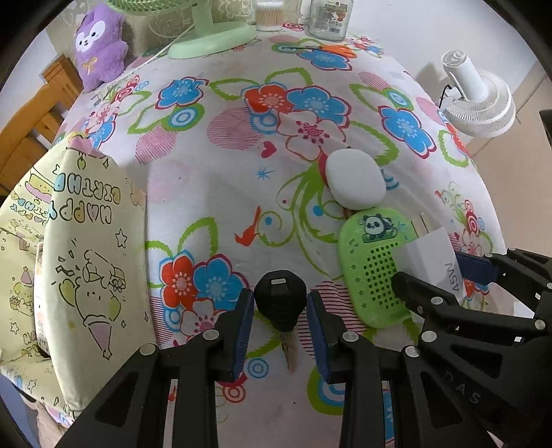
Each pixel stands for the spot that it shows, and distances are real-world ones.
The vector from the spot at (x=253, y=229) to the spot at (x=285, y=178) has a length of 5 centimeters.
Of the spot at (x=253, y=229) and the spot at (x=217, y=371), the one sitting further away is the spot at (x=253, y=229).
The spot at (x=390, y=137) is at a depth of 19 centimeters.
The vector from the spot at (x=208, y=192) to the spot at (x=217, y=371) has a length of 14 centimeters.
